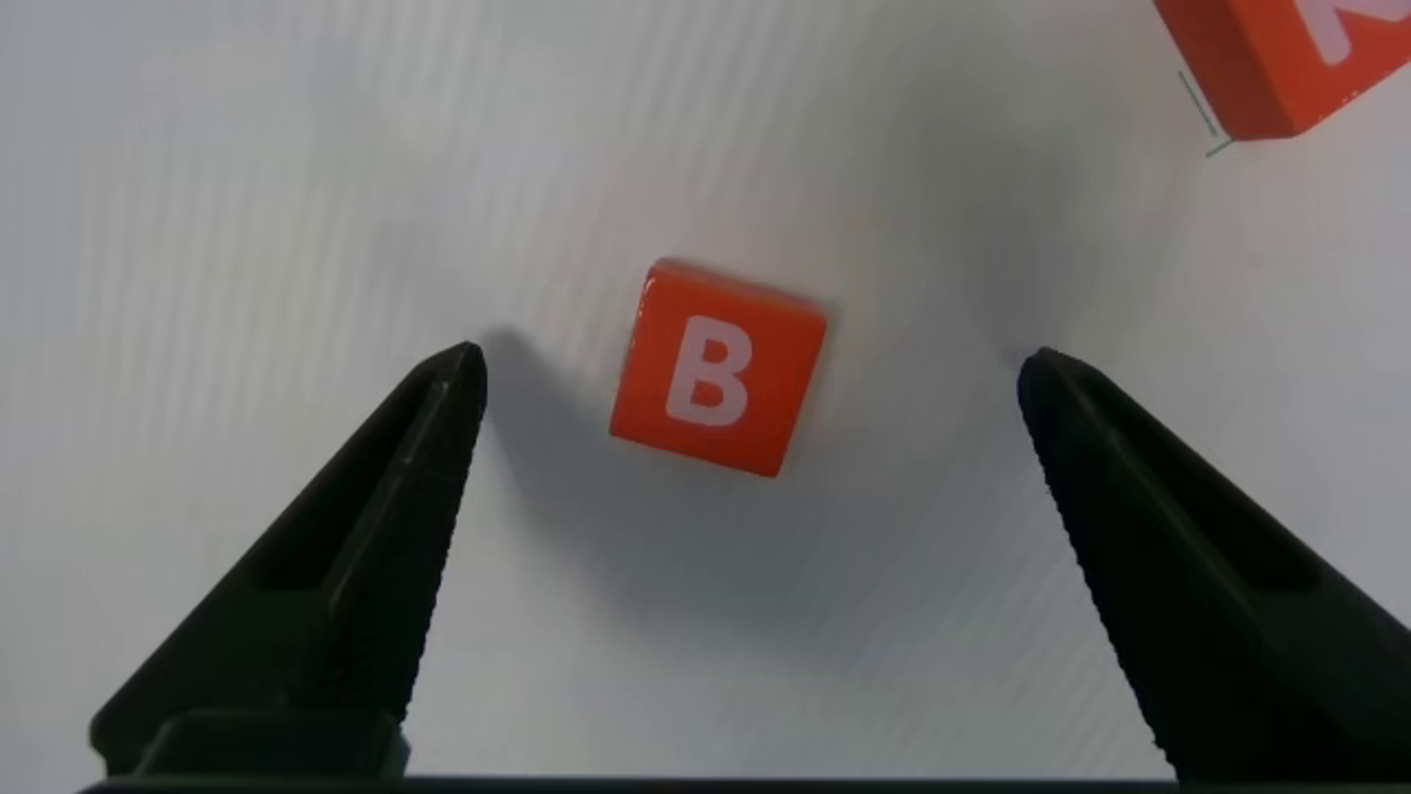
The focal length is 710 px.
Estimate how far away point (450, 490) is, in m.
0.106
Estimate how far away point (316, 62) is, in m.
0.117
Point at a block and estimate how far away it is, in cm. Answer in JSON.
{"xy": [728, 338], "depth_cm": 11.3}
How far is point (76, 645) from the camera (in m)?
0.153
